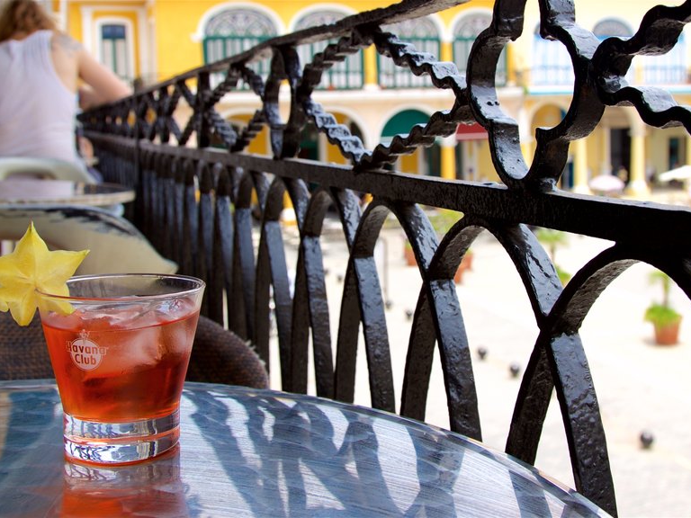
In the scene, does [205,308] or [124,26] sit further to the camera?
[124,26]

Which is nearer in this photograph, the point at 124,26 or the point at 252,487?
the point at 252,487

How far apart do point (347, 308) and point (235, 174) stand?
0.53 m

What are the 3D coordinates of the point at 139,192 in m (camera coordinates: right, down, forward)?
(-0.68, -0.22, 2.94)

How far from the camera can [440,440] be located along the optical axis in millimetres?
576

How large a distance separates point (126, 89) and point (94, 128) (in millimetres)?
1946

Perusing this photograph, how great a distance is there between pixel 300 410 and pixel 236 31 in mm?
18818

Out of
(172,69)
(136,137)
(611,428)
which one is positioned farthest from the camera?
(172,69)

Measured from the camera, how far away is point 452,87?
72 centimetres

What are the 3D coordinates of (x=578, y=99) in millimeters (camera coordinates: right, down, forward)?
(146, -100, 575)

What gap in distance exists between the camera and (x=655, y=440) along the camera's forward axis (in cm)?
757

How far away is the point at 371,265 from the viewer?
3.18 feet

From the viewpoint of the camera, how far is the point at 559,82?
66.7ft

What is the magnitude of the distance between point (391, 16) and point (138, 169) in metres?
2.17

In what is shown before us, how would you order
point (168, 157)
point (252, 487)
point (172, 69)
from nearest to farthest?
point (252, 487) < point (168, 157) < point (172, 69)

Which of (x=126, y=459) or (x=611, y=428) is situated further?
(x=611, y=428)

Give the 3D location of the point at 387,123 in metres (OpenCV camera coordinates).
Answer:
(0.89, -2.89, 19.37)

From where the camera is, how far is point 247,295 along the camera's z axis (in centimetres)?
151

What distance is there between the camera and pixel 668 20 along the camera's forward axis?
0.50 m

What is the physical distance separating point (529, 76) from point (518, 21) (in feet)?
66.8

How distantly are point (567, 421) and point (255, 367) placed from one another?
0.48 meters

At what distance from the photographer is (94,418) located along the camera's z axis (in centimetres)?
54

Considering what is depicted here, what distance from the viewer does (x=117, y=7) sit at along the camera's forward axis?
1886cm
